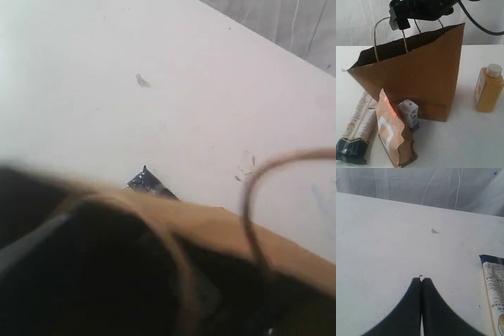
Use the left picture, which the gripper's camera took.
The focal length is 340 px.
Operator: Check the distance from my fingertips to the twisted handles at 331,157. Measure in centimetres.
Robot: My estimate: 39.0 cm.
